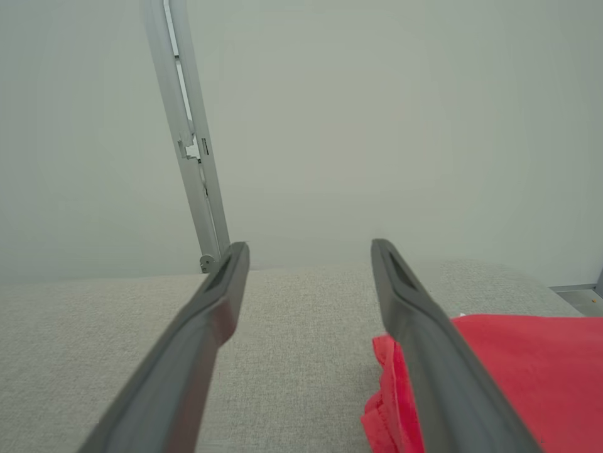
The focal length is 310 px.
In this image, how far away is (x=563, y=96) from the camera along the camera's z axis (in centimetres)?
59.2

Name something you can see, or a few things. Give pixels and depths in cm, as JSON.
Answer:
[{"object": "garment", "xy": [558, 371], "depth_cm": 16.1}]

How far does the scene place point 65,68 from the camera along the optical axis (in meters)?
0.575

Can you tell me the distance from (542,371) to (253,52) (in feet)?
2.024

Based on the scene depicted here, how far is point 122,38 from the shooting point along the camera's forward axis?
0.556m

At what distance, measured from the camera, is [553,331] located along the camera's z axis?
18.7 cm

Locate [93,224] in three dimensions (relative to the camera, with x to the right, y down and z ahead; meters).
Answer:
(-0.482, -0.005, 0.707)

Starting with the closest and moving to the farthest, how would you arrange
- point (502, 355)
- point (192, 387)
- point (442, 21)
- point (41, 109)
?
point (192, 387)
point (502, 355)
point (442, 21)
point (41, 109)

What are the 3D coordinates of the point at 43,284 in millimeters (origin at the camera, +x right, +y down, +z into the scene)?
(-375, 84, 437)

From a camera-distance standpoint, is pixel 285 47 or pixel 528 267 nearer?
pixel 285 47

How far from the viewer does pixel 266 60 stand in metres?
0.580

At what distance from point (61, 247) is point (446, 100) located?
0.923m

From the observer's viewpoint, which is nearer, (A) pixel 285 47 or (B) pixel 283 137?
(A) pixel 285 47

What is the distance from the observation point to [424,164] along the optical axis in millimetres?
653

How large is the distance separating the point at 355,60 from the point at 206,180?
15.23 inches

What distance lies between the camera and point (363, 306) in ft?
1.095

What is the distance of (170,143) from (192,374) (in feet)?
2.136

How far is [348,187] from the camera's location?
26.63 inches
